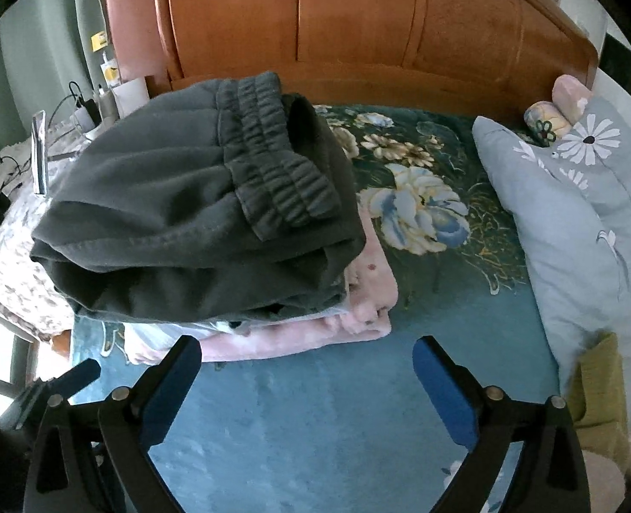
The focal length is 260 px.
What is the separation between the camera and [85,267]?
11.0cm

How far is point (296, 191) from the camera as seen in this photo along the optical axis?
121 millimetres

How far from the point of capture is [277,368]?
24.9 cm

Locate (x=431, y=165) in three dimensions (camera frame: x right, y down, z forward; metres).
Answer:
(0.223, -0.174, 0.450)

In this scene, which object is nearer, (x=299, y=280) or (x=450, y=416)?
(x=450, y=416)

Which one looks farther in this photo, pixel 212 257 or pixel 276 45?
pixel 276 45

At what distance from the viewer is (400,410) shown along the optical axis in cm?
23.0

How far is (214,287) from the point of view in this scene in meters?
0.147

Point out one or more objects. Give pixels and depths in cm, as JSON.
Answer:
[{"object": "pink folded garment", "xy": [367, 299], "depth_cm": 21.9}]

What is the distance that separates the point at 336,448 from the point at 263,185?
24.2 cm

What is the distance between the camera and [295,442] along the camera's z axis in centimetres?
20.8

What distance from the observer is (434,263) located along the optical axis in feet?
1.093

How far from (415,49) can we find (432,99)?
16.0cm

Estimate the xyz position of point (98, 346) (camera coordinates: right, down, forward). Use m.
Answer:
(-0.275, 0.113, 0.234)

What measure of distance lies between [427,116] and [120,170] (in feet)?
2.235

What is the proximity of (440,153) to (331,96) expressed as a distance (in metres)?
0.289

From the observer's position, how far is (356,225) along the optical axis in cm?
14.9

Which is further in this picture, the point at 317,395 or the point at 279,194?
the point at 317,395
